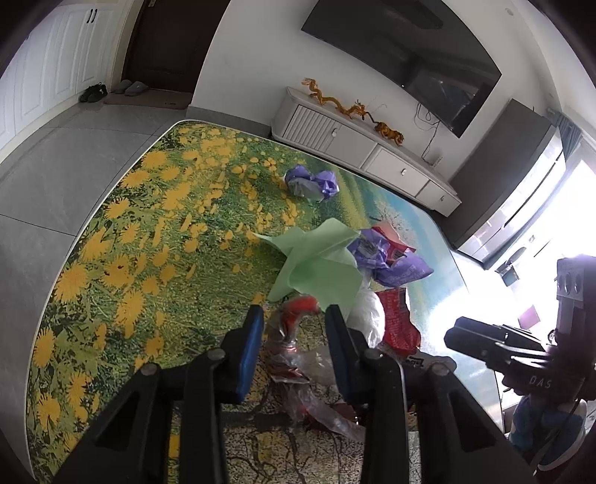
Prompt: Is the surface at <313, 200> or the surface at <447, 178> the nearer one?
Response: Closer: the surface at <313, 200>

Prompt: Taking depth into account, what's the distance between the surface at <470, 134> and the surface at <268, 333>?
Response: Best guess: 2.45 m.

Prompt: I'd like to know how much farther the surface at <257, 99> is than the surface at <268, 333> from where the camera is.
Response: Around 1.10 m, I think.

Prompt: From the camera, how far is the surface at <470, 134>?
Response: 1.49 m or so.

